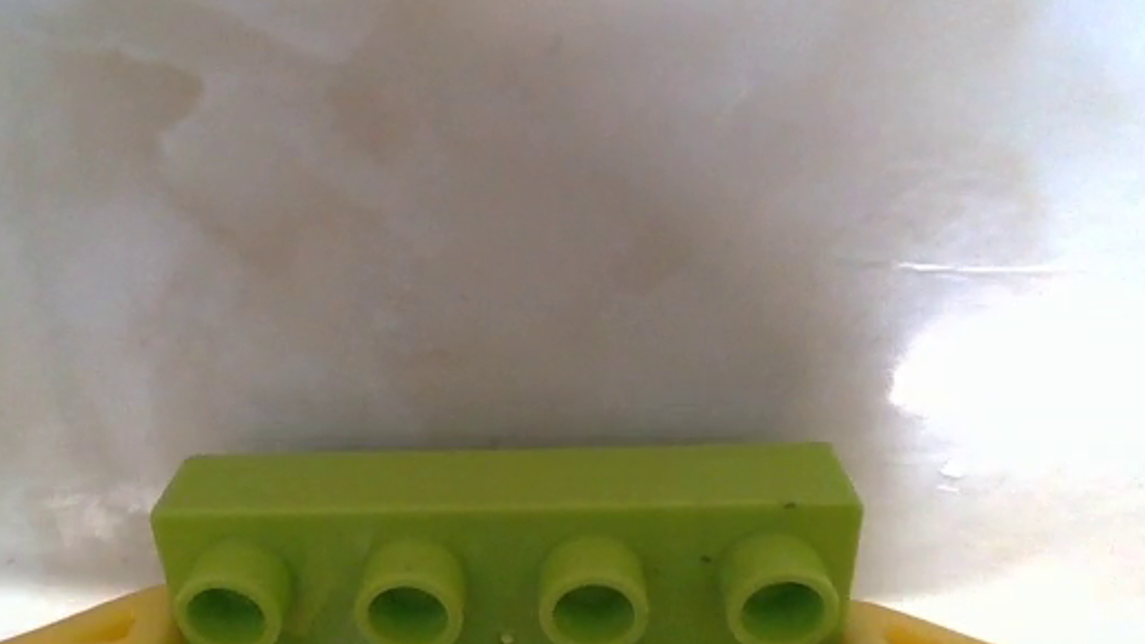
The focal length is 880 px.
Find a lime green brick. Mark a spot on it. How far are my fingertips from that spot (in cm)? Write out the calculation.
Where the fingertips would meet: at (514, 643), depth ~ 9.4 cm
Lime green brick: at (593, 607), depth ~ 8.0 cm
Forward = object depth - fingertip depth = 8.0 - 9.4 = -1.4 cm
Right of the fingertips ~ 0.7 cm
Down from the fingertips ~ -0.8 cm
Straight-line distance = sqrt(forward**2 + right**2 + down**2) = sqrt((-1.4)**2 + 0.7**2 + (-0.8)**2) = 1.8 cm
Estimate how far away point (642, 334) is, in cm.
8.8
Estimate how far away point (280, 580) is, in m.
0.079
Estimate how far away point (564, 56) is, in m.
0.078
